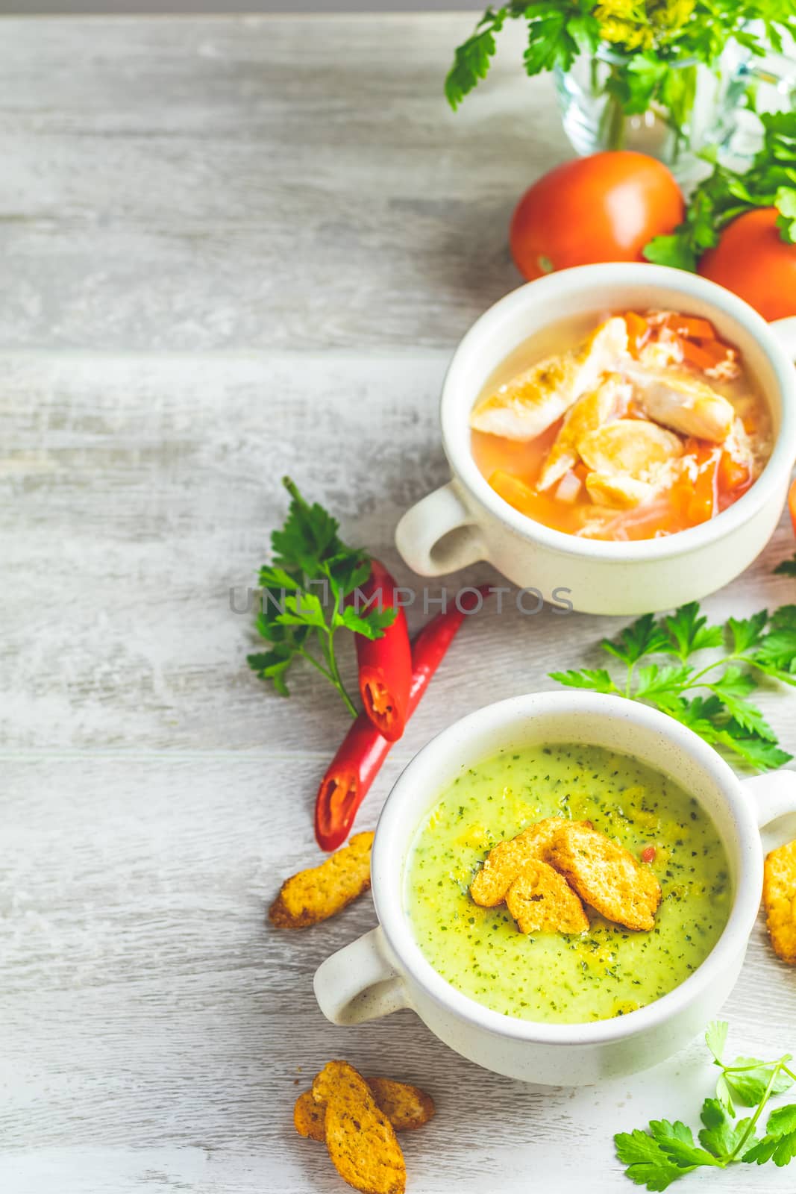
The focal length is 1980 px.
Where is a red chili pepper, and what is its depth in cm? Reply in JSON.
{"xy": [370, 740], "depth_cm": 65.5}
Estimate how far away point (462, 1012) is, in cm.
54.8
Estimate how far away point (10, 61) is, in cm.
83.3
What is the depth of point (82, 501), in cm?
72.5
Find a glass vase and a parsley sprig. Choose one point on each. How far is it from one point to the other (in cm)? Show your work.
Glass vase: at (658, 121), depth: about 77.2 cm
Parsley sprig: at (304, 601), depth: about 65.6 cm
Gap in the image plane: about 22.9 cm
Depth gap = 77.2 - 65.6 = 11.6 cm
Total distance = sqrt(gap in the image plane^2 + depth gap^2) = sqrt(22.9^2 + 11.6^2) = 25.7 cm
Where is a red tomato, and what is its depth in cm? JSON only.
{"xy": [593, 213], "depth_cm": 70.8}
